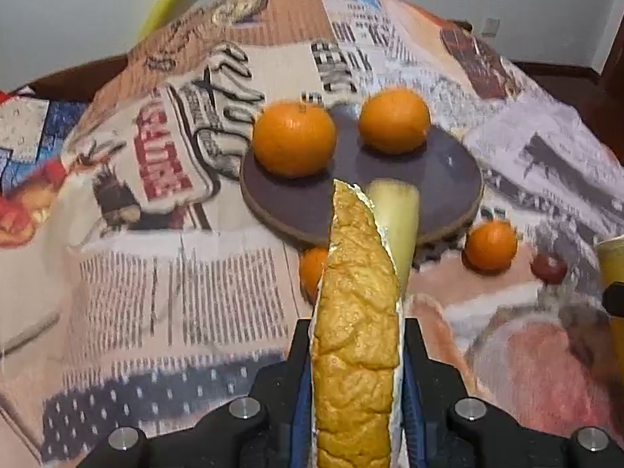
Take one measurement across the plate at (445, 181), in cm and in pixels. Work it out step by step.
Actual size ≈ 19.3 cm
Edge pixels: (240, 172), (481, 177)
Size in the image = √((481 - 240)² + (177 - 172)²) = 241 px
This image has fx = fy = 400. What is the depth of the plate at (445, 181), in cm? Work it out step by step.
Depth = focal length · actual size / size in the image = 400 · 19.3 / 241 = 32.0 cm
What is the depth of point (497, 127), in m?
0.408
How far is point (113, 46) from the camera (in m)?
1.177
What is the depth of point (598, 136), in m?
1.635
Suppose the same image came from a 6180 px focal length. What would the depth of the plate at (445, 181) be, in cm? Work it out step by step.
Depth = focal length · actual size / size in the image = 6180 · 19.3 / 241 = 494.9 cm
